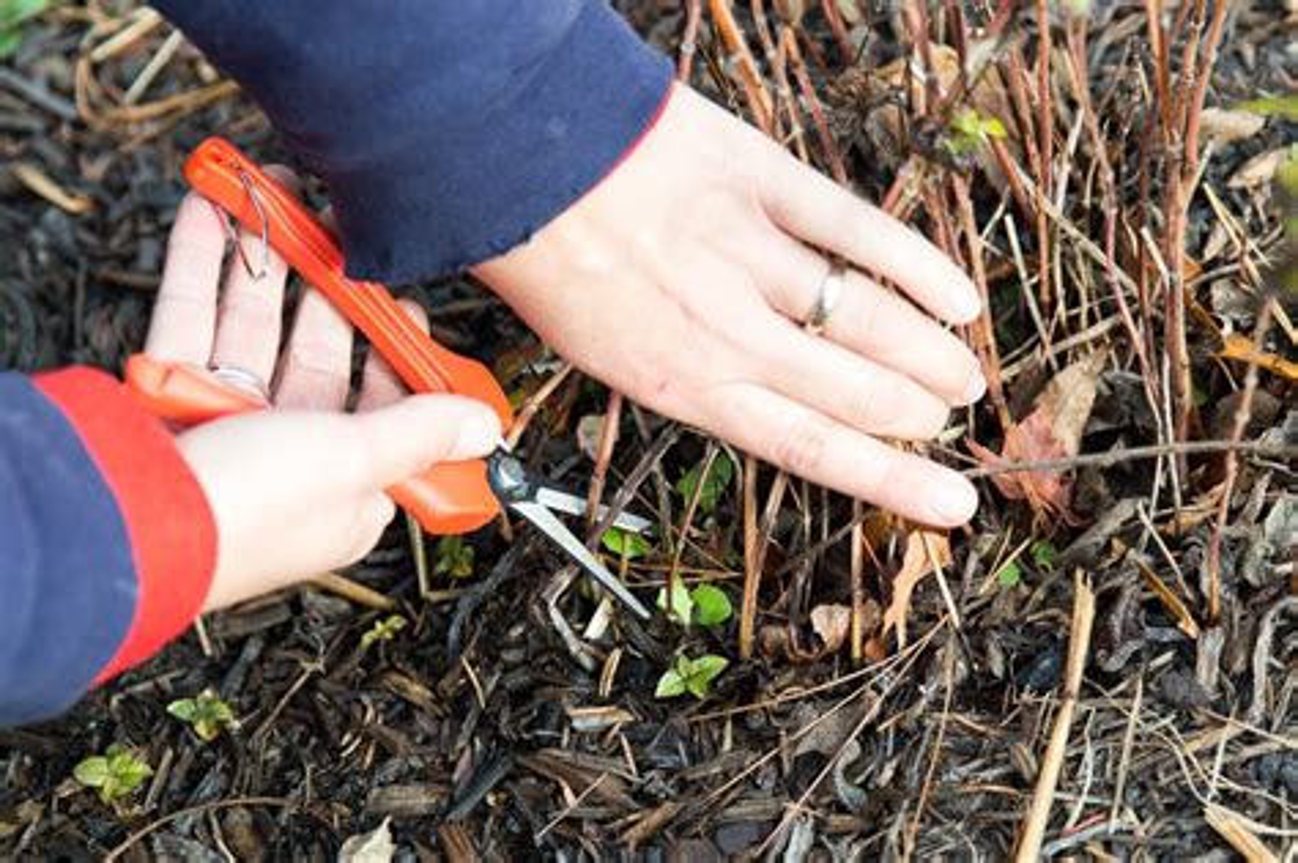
Give me the direct distance from the silver ring on finger at x=825, y=299 to the dried plant stem at x=1233, y=464.
1) 4.8 inches 2) 10.6 inches 3) 2.2 inches 4) 23.1 inches
1)
Can you tell if the silver ring on finger at x=825, y=299 is more than 50 inches away from the camera?
1) No 2) Yes
1)
The red cuff at x=143, y=508 vs the green plant sprout at x=113, y=773: is the first one nearer the camera?
1) No 2) Yes
2)
